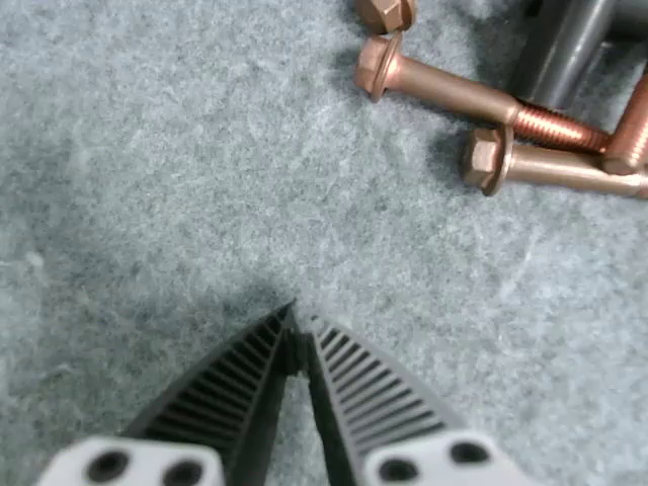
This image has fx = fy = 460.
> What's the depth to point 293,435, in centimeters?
Roughly 13.2 centimeters from the viewpoint.
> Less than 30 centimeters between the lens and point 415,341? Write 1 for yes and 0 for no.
1
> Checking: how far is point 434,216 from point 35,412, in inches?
That's roughly 5.4 inches.
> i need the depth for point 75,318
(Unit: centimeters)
It's 14.5 centimeters away.
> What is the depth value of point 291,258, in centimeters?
About 13.7 centimeters from the camera.
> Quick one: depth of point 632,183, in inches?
Roughly 4.8 inches.
